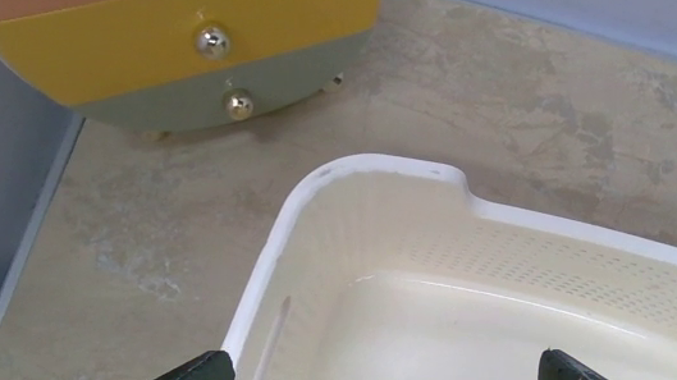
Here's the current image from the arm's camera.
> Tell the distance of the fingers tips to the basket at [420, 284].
The gap between the jaw tips and the basket is about 30.3 centimetres.
